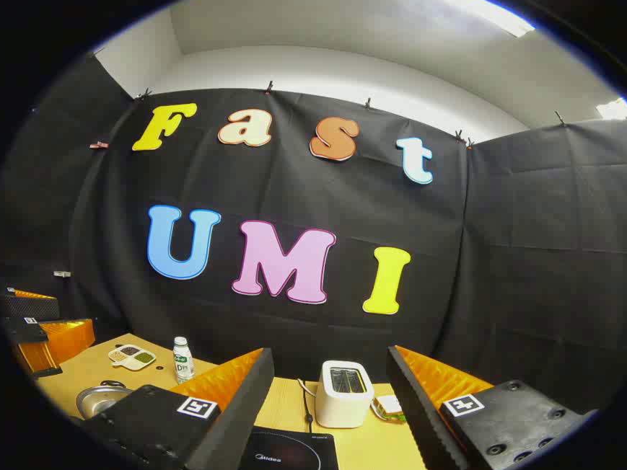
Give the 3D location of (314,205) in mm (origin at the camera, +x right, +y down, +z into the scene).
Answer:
(2, -139, 963)

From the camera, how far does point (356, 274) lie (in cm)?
93.1

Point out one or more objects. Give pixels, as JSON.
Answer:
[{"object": "pot", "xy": [99, 398]}, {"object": "cooktop", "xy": [288, 462]}]

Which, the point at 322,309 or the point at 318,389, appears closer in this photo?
the point at 318,389

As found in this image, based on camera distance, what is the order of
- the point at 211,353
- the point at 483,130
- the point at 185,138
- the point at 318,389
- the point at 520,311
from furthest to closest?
the point at 483,130 → the point at 185,138 → the point at 211,353 → the point at 520,311 → the point at 318,389

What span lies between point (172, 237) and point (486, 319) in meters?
1.418

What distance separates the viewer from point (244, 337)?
2.761ft

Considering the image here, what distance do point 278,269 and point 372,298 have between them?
0.414 meters

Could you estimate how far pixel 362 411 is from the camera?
394 mm

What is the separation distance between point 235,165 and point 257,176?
0.402 feet

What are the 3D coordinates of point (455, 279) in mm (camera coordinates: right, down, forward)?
(699, 241, 970)

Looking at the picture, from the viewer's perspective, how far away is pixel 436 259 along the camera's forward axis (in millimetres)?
976

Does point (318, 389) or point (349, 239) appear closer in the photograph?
point (318, 389)

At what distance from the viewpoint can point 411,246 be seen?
0.973 metres

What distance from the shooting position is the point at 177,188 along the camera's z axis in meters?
0.900

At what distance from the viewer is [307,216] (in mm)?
952

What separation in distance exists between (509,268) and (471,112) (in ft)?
5.175

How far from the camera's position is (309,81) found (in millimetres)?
1194
